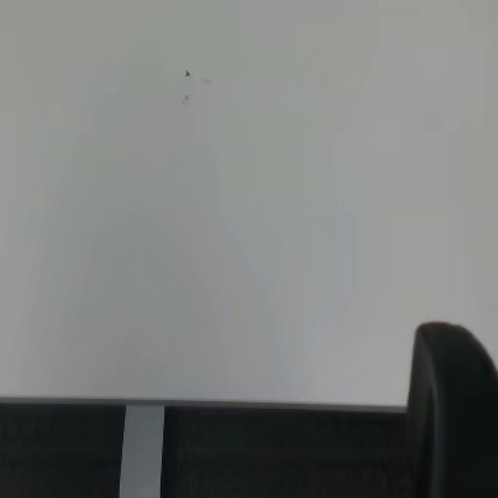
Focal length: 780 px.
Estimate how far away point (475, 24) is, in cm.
57.9
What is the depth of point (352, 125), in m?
0.543
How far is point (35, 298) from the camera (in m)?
0.490
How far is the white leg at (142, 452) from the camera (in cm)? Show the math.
Physical size ≈ 5.9 cm
Edge pixels: (123, 451), (161, 453)
Apparent size = √((161 - 123)² + (453 - 451)²) = 38 px
Depth = focal length · physical size / apparent size = 780 · 5.9 / 38 = 121.1 cm
